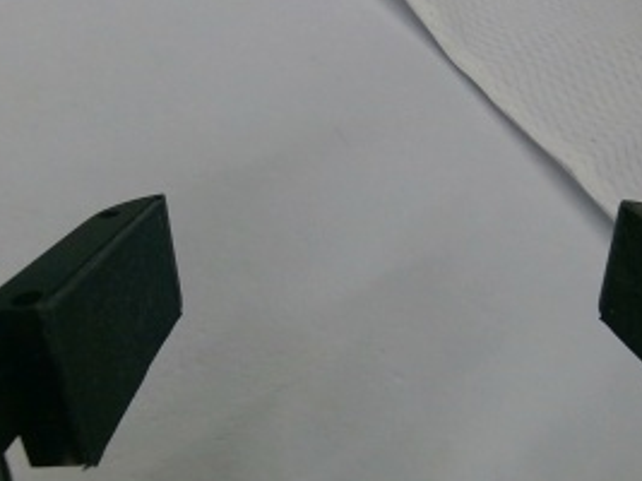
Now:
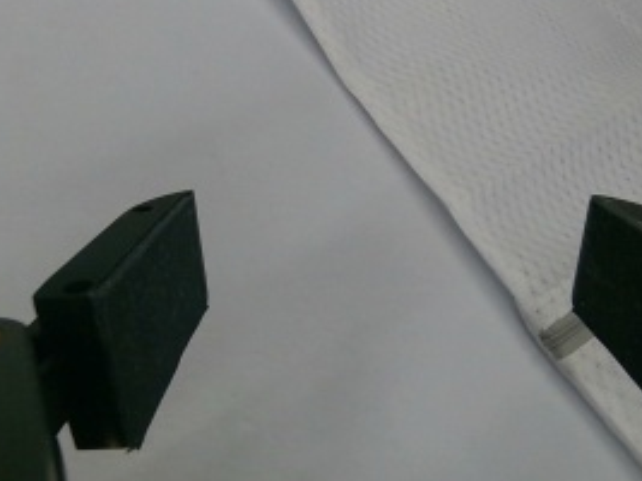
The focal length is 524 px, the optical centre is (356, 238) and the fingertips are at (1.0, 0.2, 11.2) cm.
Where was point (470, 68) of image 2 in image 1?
[574, 43]
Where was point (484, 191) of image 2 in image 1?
[606, 156]
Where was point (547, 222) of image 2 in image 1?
out of view
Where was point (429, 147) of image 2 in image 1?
[544, 118]
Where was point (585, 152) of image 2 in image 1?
out of view
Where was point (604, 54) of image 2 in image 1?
out of view
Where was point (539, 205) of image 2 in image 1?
out of view
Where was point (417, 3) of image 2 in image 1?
out of view
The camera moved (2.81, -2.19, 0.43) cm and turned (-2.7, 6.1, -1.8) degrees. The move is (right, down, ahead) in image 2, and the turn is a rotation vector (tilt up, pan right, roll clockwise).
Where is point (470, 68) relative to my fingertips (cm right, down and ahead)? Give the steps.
In image 1: (574, 43)
Lens distortion: small
With the camera's turn undone = (574, 43) rotated by (2.7, -6.1, 1.8) degrees = (521, 28)
Shift in x = 521 - 470 = 51 px
Pixels from centre = 521 - 356 = 165 px
Depth = (focal length × move right - pixels from centre × move ahead) / shift = (524 × 2.81 - 165 × 0.43) / 51 = (1472.44 - 70.95) / 51 = 1401.49 / 51 = 27.5 cm
Right of the camera = (x - centre x) × depth / focal length = (470 - 356) × 27.5 / 524 = 6.0 cm
Down from the camera = (y - centre y) × depth / focal length = (68 - 238) × 27.5 / 524 = -8.9 cm
Offset = (right, down, depth) - fingertips = (6.0, -8.9, 27.5) - (1.0, 0.2, 11.2) = (5.0, -9.1, 16.3) cm
Between the fingers? no
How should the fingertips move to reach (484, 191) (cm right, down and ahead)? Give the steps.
In image 1: (606, 156)
Lens distortion: small
With the camera's turn undone = (606, 156) rotated by (2.7, -6.1, 1.8) degrees = (545, 141)
Shift in x = 545 - 484 = 61 px
Pixels from centre = 545 - 356 = 189 px
Depth = (focal length × move right - pixels from centre × move ahead) / shift = (524 × 2.81 - 189 × 0.43) / 61 = (1472.44 - 81.27) / 61 = 1391.17 / 61 = 22.8 cm
Right of the camera = (x - centre x) × depth / focal length = (484 - 356) × 22.8 / 524 = 5.6 cm
Down from the camera = (y - centre y) × depth / focal length = (191 - 238) × 22.8 / 524 = -2.0 cm
Offset = (right, down, depth) - fingertips = (5.6, -2.0, 22.8) - (1.0, 0.2, 11.2) = (4.6, -2.2, 11.6) cm
Between the fingers? no
